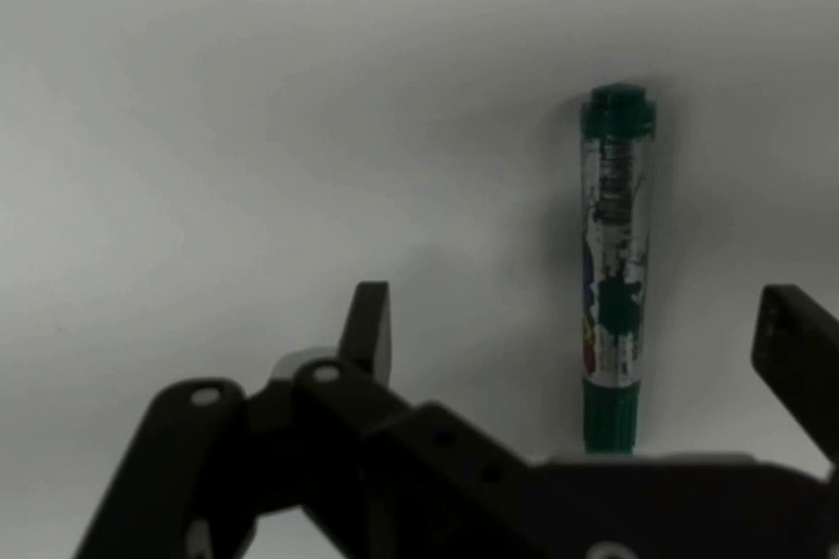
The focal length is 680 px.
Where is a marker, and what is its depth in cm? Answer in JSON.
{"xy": [614, 262], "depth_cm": 18.7}
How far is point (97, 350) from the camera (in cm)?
22.4
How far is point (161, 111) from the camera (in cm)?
19.7
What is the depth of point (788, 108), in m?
0.189
